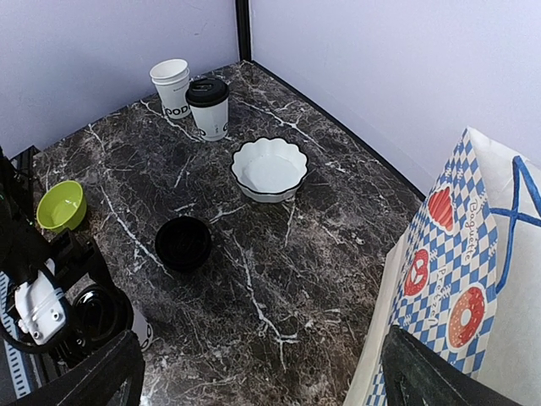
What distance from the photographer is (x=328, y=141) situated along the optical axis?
605mm

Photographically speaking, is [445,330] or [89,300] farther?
[89,300]

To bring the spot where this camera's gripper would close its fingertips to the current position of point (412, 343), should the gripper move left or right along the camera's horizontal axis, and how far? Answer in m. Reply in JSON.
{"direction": "right", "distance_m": 0.049}

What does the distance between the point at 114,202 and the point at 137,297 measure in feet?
0.687

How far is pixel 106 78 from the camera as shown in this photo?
677 mm

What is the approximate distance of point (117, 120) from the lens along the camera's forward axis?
0.680 metres

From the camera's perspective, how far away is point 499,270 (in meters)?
0.137

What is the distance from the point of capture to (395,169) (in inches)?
21.98

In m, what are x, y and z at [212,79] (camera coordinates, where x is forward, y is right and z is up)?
(0.542, -0.101, 0.249)

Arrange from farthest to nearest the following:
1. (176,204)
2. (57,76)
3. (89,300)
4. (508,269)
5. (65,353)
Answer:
1. (57,76)
2. (176,204)
3. (89,300)
4. (65,353)
5. (508,269)

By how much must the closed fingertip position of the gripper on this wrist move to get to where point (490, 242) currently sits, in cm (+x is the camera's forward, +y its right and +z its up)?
(7.0, 16.4, 2.4)

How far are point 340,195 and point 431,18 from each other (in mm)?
356

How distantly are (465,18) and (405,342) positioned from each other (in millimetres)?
457

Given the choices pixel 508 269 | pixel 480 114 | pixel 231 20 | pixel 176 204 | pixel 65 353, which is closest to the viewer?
pixel 508 269

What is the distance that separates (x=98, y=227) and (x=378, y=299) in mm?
504

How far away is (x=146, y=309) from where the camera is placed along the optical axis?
1.320 feet

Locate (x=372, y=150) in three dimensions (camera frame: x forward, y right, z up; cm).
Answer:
(61.1, 24.5, 12.0)

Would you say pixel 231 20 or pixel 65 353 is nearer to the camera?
pixel 65 353

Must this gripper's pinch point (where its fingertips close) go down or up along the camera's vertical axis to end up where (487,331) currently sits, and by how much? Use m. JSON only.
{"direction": "down", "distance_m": 0.024}

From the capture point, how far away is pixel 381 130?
563mm

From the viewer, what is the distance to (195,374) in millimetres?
348

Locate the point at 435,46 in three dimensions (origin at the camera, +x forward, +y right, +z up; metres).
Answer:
(0.364, 0.280, 0.255)

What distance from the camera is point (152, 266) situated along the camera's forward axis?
0.446 metres

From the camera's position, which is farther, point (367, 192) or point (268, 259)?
point (367, 192)

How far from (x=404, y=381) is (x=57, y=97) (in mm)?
889

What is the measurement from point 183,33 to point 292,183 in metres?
0.575

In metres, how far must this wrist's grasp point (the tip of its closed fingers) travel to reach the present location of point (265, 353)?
0.315
